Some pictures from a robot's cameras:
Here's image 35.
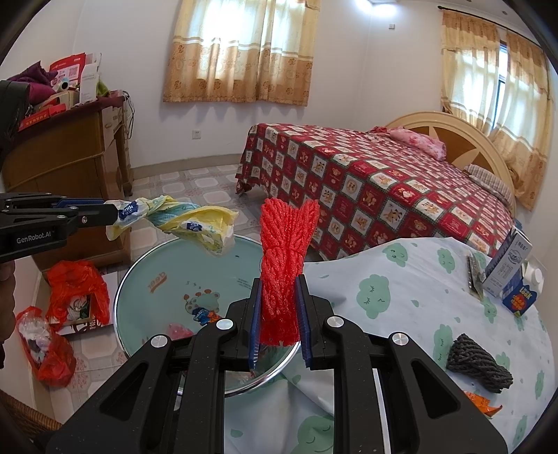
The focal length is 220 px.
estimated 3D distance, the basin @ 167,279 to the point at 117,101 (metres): 1.259
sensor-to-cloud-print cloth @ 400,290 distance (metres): 0.236
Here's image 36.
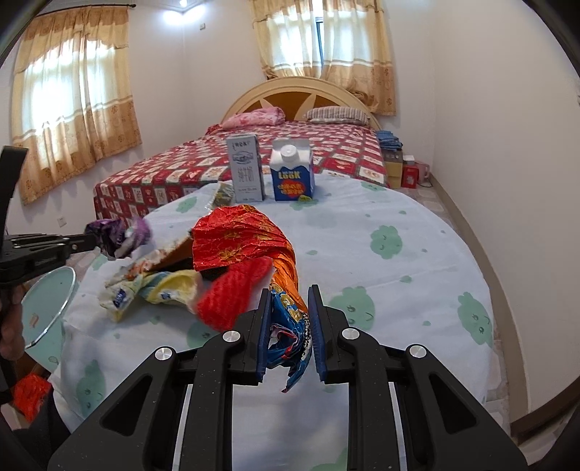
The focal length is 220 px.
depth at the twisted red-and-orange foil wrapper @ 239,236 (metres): 0.155
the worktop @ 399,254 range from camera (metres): 0.252
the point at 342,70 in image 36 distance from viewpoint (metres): 1.874
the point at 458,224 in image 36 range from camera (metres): 1.352
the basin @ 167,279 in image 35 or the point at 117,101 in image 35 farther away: point at 117,101 in image 35
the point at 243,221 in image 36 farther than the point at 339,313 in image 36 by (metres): 0.066
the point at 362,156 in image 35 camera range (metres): 0.838
